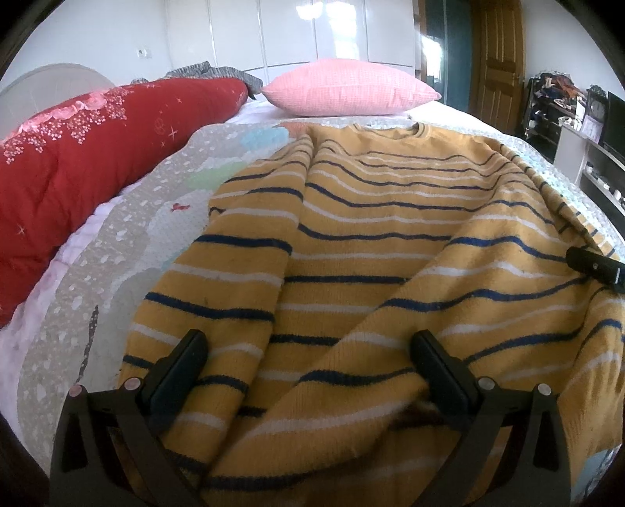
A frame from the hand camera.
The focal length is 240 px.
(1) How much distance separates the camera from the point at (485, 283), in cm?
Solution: Depth: 10.4 centimeters.
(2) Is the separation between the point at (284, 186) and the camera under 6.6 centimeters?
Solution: no
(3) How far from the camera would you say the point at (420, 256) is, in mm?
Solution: Its depth is about 141 millimeters.
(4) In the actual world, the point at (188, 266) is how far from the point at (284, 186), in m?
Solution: Somewhere around 0.087 meters.
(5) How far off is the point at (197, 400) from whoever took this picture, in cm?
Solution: Estimated at 7.5 centimeters.
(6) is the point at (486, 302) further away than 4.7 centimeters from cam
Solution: yes
